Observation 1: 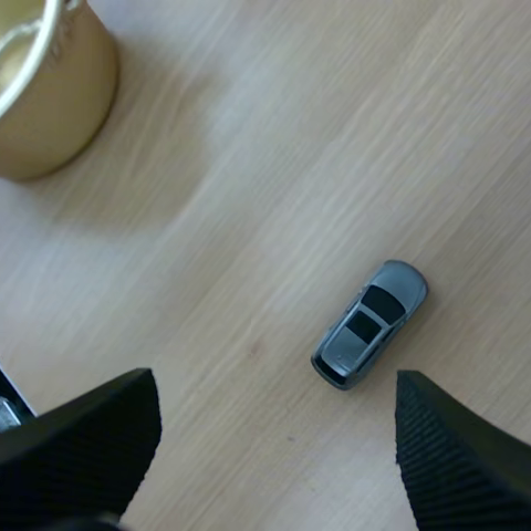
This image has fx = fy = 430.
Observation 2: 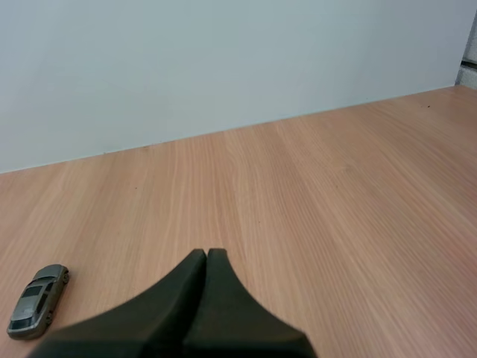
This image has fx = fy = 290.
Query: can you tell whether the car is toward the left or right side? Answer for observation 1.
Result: Right.
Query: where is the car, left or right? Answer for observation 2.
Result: Left.
